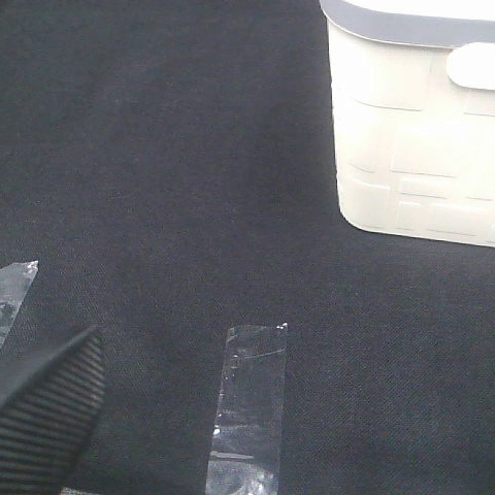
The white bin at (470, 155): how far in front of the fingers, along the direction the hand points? roughly 22.4 cm
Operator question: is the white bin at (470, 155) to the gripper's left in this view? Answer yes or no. no
